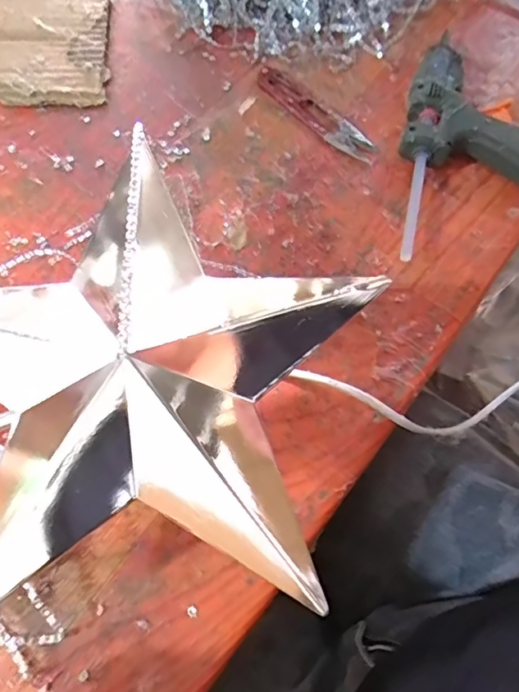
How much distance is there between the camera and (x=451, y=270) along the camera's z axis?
1.150 feet

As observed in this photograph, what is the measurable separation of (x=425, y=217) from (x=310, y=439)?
182 mm

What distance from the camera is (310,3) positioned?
1.341ft

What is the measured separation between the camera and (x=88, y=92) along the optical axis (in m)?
0.40

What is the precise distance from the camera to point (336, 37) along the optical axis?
1.342 ft

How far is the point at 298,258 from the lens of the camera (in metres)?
0.35

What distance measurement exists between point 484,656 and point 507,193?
302 mm

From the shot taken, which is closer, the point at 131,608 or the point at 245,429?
the point at 245,429

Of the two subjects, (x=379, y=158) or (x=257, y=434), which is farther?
(x=379, y=158)

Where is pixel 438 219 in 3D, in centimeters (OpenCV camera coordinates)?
(12.9, -9.2, 36.4)

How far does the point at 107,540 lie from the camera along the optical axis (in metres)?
0.29

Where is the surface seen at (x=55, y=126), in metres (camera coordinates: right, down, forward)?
(-0.159, -0.171, 0.391)

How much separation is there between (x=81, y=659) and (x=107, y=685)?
0.02 m

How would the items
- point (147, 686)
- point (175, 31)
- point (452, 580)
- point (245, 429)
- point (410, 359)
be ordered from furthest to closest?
point (175, 31)
point (452, 580)
point (410, 359)
point (147, 686)
point (245, 429)

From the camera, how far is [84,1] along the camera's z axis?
1.415 feet

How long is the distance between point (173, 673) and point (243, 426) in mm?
140

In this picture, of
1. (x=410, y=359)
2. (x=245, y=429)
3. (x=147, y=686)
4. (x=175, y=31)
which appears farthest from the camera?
(x=175, y=31)

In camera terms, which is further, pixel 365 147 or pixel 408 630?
pixel 365 147

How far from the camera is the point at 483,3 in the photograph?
1.430 feet

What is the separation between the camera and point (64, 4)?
0.43m

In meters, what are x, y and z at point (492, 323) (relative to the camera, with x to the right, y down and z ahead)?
(0.302, -0.029, 0.655)

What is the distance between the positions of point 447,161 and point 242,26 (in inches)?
8.29

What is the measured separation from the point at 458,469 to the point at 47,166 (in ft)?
1.28
